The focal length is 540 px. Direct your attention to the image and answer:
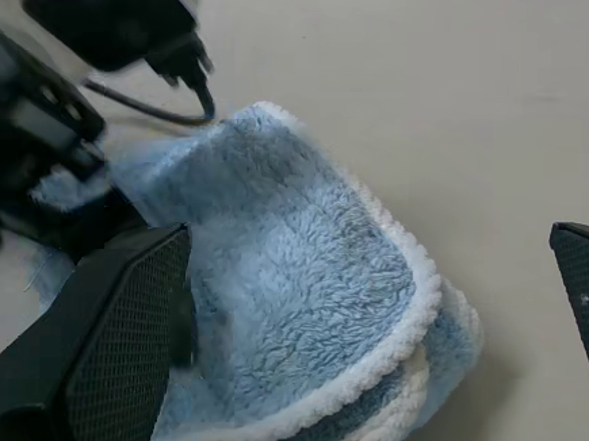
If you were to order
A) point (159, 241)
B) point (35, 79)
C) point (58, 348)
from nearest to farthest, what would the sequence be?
1. point (58, 348)
2. point (159, 241)
3. point (35, 79)

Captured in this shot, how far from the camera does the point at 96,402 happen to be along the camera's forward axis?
0.213ft

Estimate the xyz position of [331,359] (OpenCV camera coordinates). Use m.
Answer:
(0.011, 0.041, 0.160)

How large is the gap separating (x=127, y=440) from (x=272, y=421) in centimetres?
8.0

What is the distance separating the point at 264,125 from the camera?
20.5 cm

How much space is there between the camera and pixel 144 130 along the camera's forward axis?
0.29 metres

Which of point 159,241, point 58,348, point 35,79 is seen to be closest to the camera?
point 58,348

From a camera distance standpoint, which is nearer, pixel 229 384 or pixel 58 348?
pixel 58 348

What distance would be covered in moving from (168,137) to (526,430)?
21.1 cm

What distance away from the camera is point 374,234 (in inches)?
6.99

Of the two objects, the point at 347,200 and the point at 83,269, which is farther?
the point at 347,200

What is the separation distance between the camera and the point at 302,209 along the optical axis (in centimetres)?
19.6

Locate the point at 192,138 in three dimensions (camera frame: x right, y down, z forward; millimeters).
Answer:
(-40, -33, 213)

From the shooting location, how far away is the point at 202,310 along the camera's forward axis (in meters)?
0.19

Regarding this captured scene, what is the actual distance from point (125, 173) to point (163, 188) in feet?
0.05

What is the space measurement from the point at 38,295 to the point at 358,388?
144 millimetres

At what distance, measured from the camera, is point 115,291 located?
0.234 feet

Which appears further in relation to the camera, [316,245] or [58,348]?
[316,245]

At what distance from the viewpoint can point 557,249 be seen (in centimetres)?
9.9

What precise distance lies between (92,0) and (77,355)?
129mm

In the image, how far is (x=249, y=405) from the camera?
0.16 metres

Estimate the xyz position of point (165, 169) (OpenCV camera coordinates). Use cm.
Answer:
(-5.0, -2.0, 21.0)
